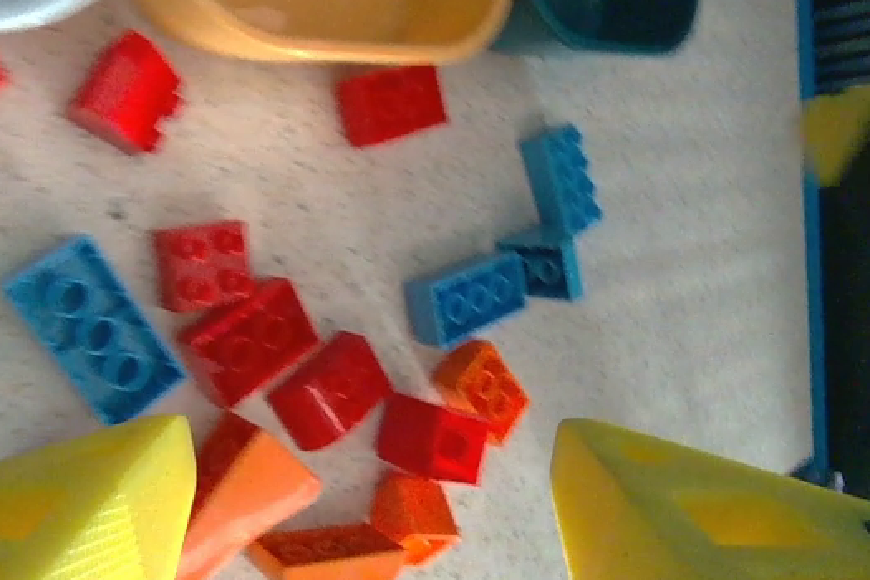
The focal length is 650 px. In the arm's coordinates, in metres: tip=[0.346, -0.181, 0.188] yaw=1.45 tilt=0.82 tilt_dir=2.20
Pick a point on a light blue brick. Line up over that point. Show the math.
Light blue brick: at (555, 163)
Going straight down, the gripper lands at: (88, 331)
Gap right in the picture ~ 0.251 m
Gap up in the picture ~ 0.076 m
Picture right, in the arm's axes = (cos(yaw), sin(yaw)) = (cos(1.45), sin(1.45)) = (0.121, 0.993)
Picture up, in the arm's axes = (-sin(yaw), cos(yaw)) = (-0.993, 0.121)
Move = gap right * picture right + gap up * picture up = 0.251 * (0.121, 0.993) + 0.076 * (-0.993, 0.121) = (-0.045, 0.258) m
Goal = tip + move = (0.346, -0.181) + (-0.045, 0.258) = (0.301, 0.077) m
Length of the move = sqrt((-0.045)**2 + 0.258**2) = 0.262 m
Lined up already (within 0.02 m)? 0.262 >= 0.02, so no
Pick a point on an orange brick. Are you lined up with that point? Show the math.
Orange brick: at (335, 565)
Going straight down, the gripper lands at: (88, 331)
Gap right in the picture ~ 0.095 m
Gap up in the picture ~ -0.101 m
Picture right, in the arm's axes = (cos(yaw), sin(yaw)) = (cos(1.45), sin(1.45)) = (0.121, 0.993)
Picture up, in the arm's axes = (-sin(yaw), cos(yaw)) = (-0.993, 0.121)
Move = gap right * picture right + gap up * picture up = 0.095 * (0.121, 0.993) + (-0.101) * (-0.993, 0.121) = (0.112, 0.082) m
Goal = tip + move = (0.346, -0.181) + (0.112, 0.082) = (0.458, -0.099) m
Length of the move = sqrt(0.112**2 + 0.082**2) = 0.139 m
Lined up (within 0.02 m)? 0.139 >= 0.02, so no
